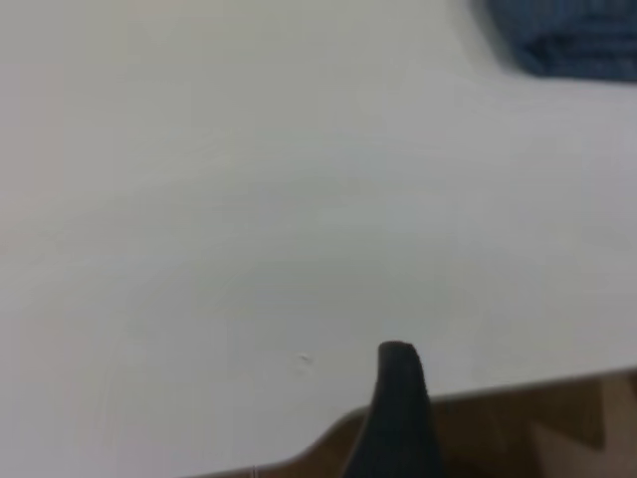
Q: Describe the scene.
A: A blurry close view shows a large, pale, mostly bare surface. Something dark blue sits in the top right corner, and a dark, narrow shape, possibly part of the gripper, rises from the bottom edge. Brown areas show beyond the pale surface along the lower right.
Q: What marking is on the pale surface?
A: A small, faint spot near the bottom
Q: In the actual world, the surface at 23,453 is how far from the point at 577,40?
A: 48.1 centimetres.
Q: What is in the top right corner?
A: A dark blue item, possibly folded fabric
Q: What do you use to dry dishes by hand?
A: A dish towel
